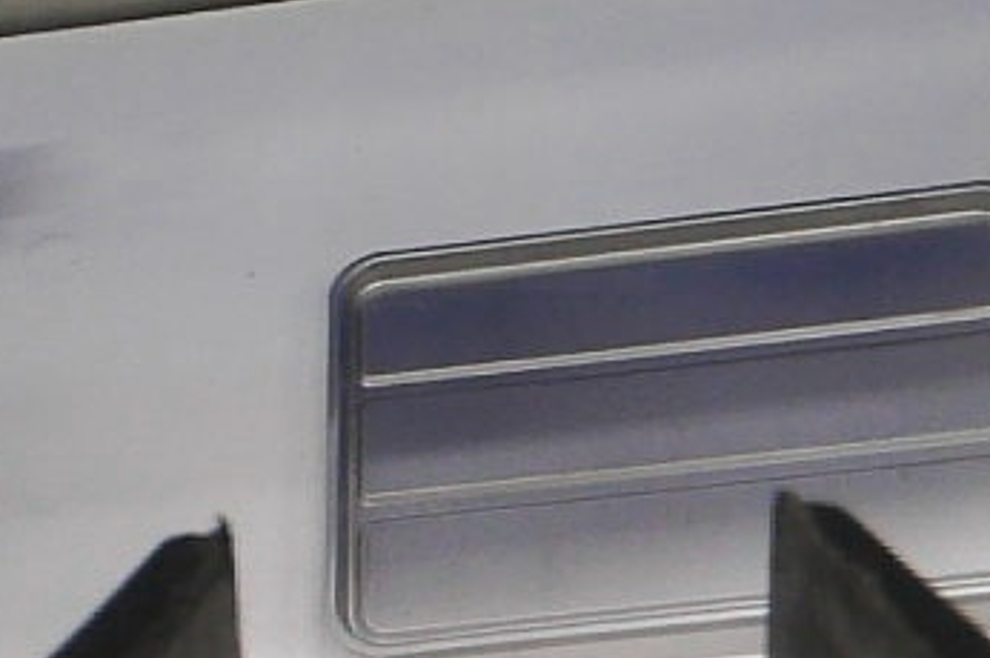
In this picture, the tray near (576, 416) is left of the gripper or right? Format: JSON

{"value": "right"}

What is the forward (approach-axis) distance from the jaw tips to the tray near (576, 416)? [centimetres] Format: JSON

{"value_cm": 28.8}

